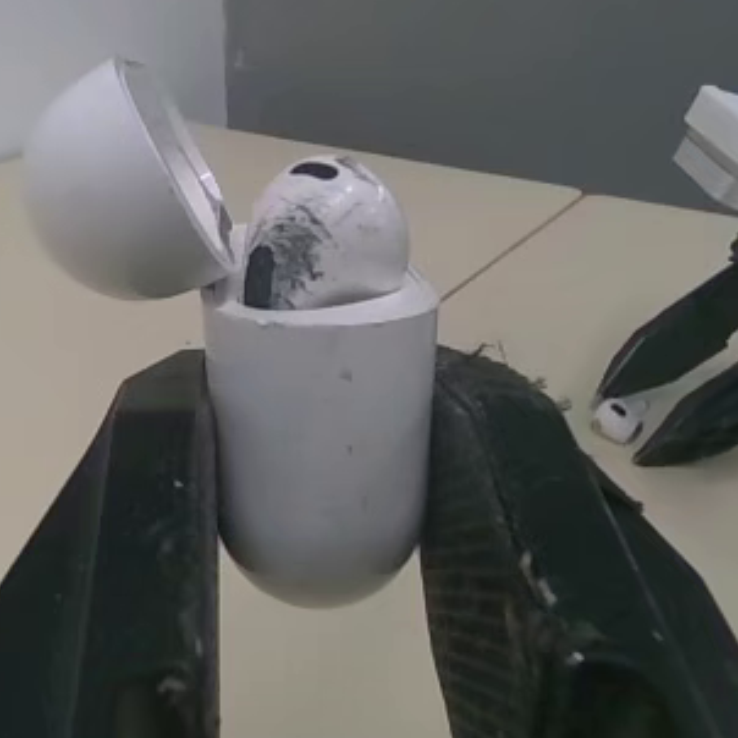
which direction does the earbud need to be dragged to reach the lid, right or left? left
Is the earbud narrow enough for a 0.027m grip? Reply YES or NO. YES
